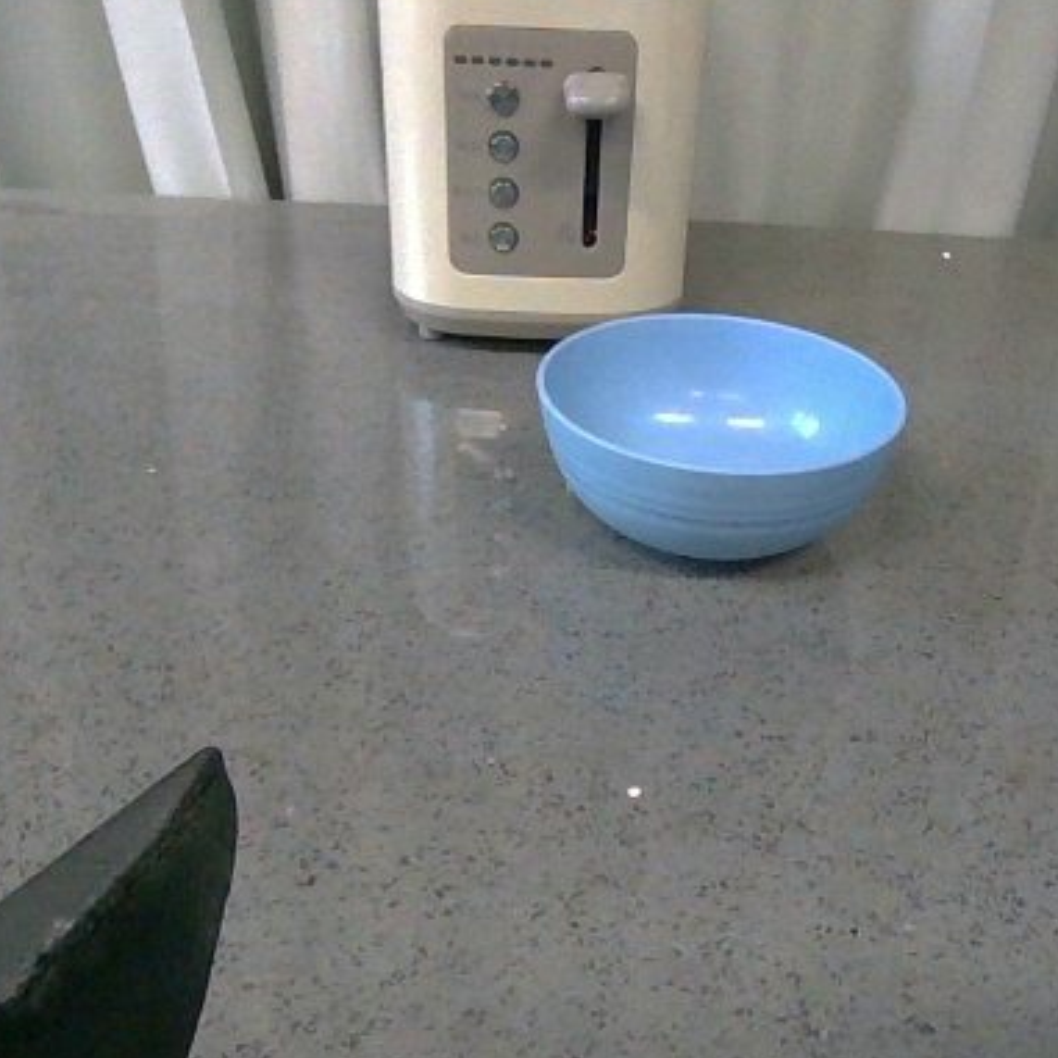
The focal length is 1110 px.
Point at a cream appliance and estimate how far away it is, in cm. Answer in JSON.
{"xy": [542, 43], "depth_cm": 48.2}
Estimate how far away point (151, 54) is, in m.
0.724
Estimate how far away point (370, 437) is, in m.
0.489
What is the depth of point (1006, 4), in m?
0.701
